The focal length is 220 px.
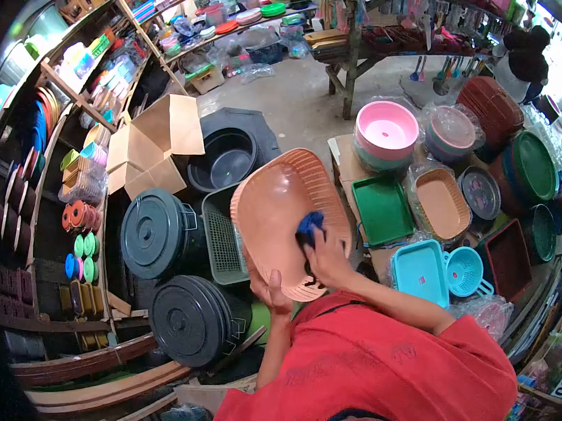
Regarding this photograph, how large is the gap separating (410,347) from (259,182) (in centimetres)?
40.6

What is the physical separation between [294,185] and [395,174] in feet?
2.338

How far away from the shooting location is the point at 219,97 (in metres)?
2.350

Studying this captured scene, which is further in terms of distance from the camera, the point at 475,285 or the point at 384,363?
the point at 475,285

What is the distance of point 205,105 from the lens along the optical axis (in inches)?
93.07

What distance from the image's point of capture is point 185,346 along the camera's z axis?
0.901 m

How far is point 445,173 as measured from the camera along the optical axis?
31.64 inches

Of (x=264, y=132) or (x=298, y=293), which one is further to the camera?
(x=264, y=132)

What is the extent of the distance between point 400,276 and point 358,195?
0.452m

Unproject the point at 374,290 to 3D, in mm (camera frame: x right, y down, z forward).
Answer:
(194, 172, 404)

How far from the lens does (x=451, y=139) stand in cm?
76.0

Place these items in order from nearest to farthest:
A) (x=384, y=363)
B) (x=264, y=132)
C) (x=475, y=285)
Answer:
(x=384, y=363) → (x=475, y=285) → (x=264, y=132)

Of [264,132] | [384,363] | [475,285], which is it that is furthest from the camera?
[264,132]

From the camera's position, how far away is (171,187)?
4.549 feet

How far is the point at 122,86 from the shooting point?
1.854 metres

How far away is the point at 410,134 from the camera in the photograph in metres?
0.880

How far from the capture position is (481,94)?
2.399 ft

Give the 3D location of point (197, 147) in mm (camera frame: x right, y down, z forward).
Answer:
(-617, -453, 1465)

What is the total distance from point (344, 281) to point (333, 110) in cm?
189.1

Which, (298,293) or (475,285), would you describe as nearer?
(298,293)

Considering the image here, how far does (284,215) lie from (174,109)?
1555mm

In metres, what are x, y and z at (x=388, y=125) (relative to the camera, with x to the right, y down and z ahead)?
(0.539, -0.433, 0.940)

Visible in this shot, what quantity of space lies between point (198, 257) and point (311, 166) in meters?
1.034
